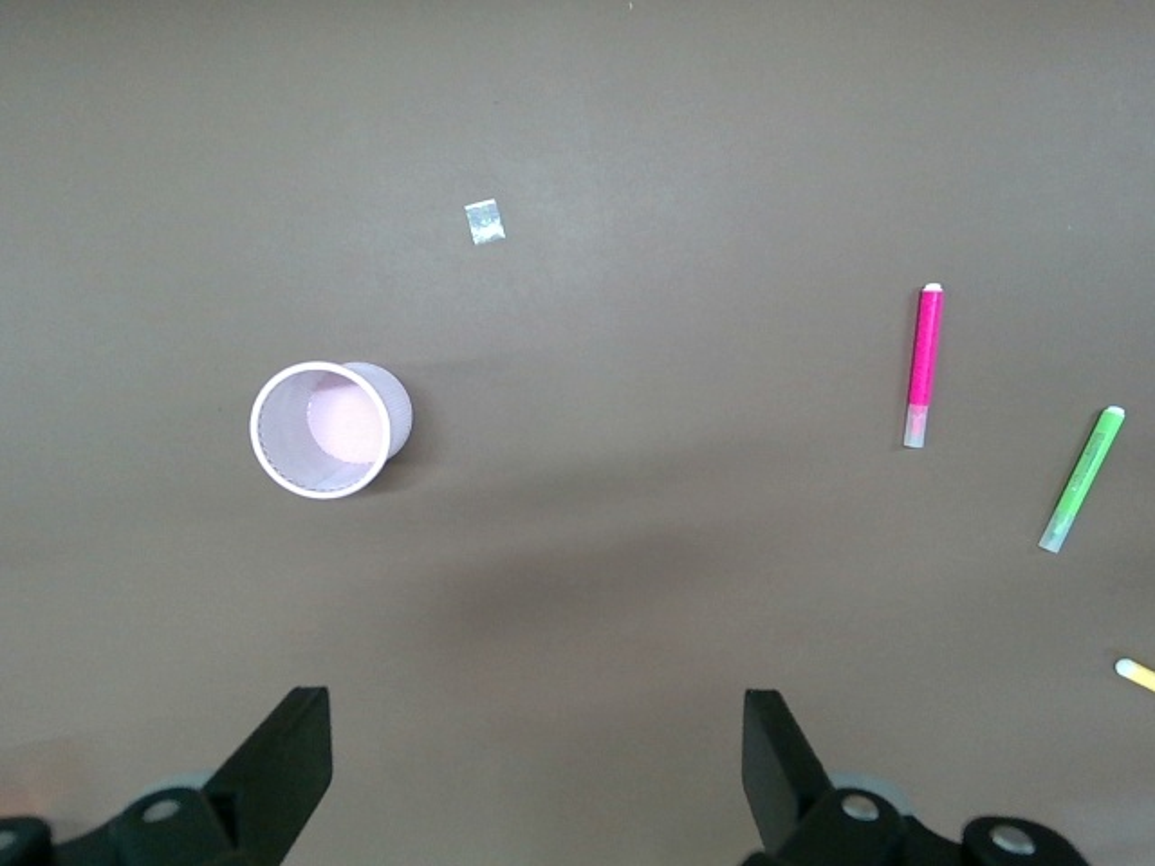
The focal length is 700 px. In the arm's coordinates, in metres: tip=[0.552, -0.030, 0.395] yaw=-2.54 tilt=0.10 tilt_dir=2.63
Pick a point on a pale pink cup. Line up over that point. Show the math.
Pale pink cup: pixel (323, 432)
Where the gripper would land: (547, 429)
Gap right in the image ≈ -0.173 m
Gap up in the image ≈ 0.005 m
Image right, in the arm's axes = (cos(yaw), sin(yaw)) = (cos(-2.54), sin(-2.54)) = (-0.824, -0.566)
Image up, in the arm's axes = (-sin(yaw), cos(yaw)) = (0.566, -0.824)
Move = gap right · image right + gap up · image up = -0.173 · (-0.824, -0.566) + 0.005 · (0.566, -0.824) = (0.145, 0.094) m
Goal = tip + move = (0.552, -0.030) + (0.145, 0.094) = (0.697, 0.064) m
Distance to move = √(0.145² + 0.094²) = 0.173 m
Lined up to begin with (within 0.02 m)? 0.173 ≥ 0.02, so no
